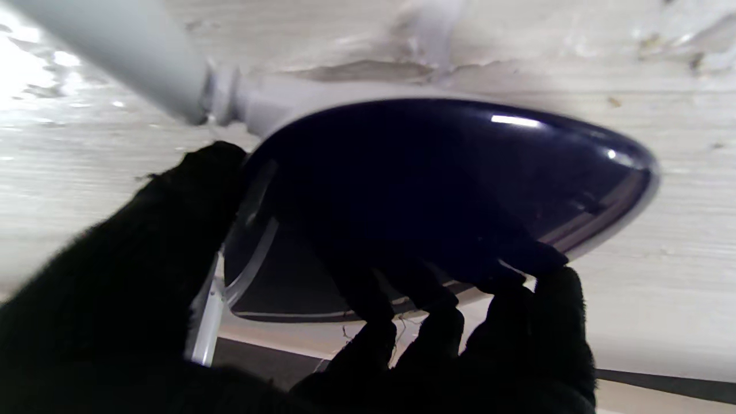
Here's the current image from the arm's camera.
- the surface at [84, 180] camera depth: 0.148 meters
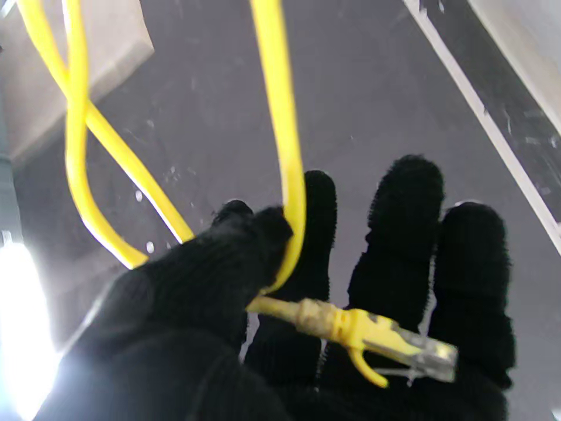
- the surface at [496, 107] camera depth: 0.411 meters
